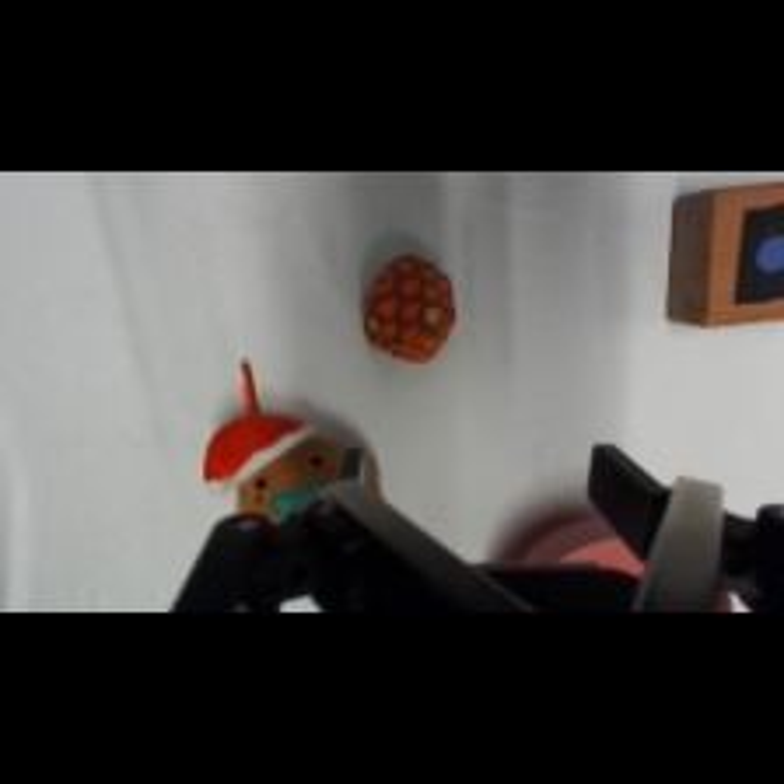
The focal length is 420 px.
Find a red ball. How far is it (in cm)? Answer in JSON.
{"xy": [411, 309], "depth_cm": 25.9}
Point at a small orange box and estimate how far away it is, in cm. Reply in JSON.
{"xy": [726, 257], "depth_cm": 27.7}
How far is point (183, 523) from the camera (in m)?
0.35
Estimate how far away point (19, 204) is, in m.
0.29
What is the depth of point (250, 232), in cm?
29.7
